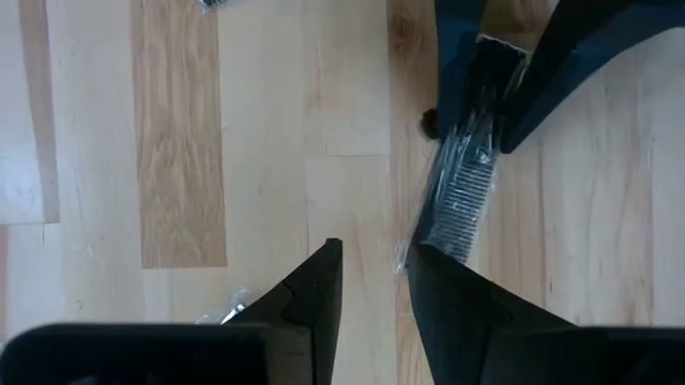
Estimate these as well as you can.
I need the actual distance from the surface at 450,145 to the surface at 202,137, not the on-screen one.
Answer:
Roughly 5.0 inches in a straight line.
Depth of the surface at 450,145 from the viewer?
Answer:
Approximately 6.8 inches.
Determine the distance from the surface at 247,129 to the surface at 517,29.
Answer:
About 5.8 inches, straight-line.
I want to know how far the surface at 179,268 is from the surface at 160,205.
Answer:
It comes to 1.4 inches.
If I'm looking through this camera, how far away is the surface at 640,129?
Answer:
That's 6.9 inches.
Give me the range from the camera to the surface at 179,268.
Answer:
The camera is 7.3 inches from the surface at 179,268.
